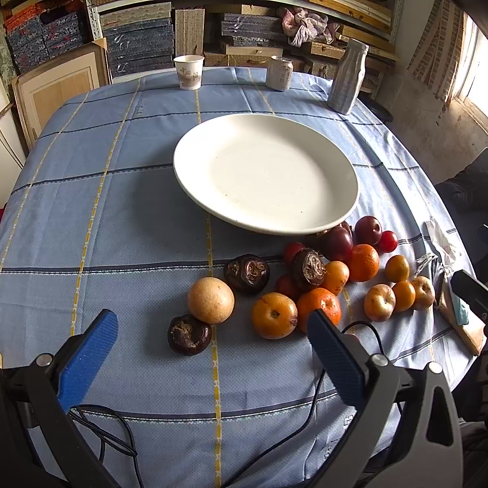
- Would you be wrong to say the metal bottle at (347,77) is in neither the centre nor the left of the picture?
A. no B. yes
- A. no
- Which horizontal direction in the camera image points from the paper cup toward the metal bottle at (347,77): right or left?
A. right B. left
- A. right
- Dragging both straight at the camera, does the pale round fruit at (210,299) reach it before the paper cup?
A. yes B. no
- A. yes
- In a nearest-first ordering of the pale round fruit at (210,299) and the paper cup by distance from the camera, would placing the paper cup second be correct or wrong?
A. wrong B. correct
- B. correct
